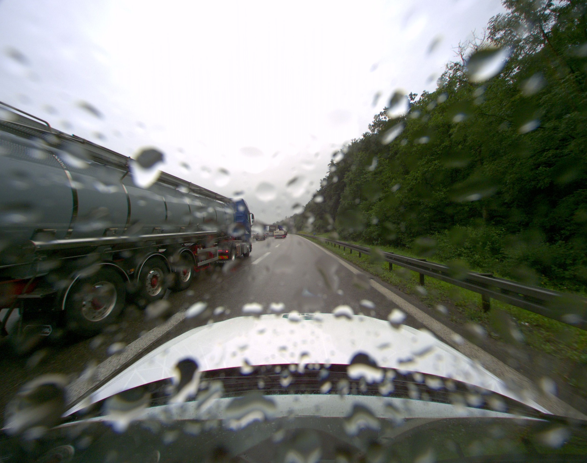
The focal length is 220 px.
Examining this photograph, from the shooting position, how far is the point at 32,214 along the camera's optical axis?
2.74 meters

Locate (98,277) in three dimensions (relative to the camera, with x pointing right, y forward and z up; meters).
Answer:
(-3.10, 3.41, -0.72)

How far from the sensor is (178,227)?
6.33 metres

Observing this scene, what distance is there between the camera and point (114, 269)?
12.0ft

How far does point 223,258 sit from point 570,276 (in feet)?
40.6

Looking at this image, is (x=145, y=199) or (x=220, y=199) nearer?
(x=145, y=199)

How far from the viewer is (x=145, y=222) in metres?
4.83

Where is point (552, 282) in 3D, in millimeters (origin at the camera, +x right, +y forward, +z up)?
(8643, 7438, -1757)

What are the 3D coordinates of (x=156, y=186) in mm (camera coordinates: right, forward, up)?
(-3774, 5857, 1142)

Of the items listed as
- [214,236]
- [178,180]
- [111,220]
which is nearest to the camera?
[111,220]

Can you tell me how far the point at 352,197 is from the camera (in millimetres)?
32726

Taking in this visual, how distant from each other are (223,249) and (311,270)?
4.17m

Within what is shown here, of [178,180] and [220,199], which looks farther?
[220,199]

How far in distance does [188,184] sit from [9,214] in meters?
4.38

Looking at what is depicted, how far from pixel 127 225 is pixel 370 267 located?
765 cm

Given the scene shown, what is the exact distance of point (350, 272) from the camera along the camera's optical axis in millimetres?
8036

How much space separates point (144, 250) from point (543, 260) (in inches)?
506

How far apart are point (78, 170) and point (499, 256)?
13.8 m

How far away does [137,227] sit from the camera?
4664 mm

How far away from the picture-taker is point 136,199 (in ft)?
15.1

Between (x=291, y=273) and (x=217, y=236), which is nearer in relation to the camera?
(x=291, y=273)

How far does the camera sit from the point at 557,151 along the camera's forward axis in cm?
678

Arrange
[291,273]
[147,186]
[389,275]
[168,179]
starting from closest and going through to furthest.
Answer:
1. [147,186]
2. [168,179]
3. [389,275]
4. [291,273]
